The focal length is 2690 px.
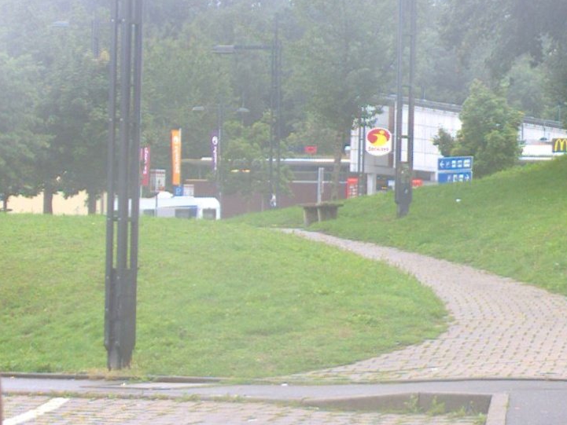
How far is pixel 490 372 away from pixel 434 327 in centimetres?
352

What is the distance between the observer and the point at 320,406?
64.4 ft

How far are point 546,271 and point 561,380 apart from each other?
41.6 feet

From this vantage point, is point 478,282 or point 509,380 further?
point 478,282

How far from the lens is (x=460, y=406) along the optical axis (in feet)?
62.5

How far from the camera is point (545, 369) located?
2158cm

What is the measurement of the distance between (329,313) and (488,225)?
1565 cm

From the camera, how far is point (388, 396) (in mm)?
19403

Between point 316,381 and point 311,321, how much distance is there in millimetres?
3251

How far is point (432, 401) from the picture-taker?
62.9 ft

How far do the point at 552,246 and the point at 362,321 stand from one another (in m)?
11.2

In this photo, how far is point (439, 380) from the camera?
21168mm

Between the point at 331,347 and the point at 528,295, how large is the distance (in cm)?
598

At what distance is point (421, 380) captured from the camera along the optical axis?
21.4 metres

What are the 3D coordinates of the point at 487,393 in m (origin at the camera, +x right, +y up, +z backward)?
(1.44, -1.26, -18.93)

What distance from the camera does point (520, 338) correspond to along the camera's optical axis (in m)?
24.3

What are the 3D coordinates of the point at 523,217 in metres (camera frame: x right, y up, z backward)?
(3.65, -0.08, -40.90)

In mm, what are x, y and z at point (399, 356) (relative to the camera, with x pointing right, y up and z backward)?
(1009, -1248, -23522)

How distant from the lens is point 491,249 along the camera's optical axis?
37.3m
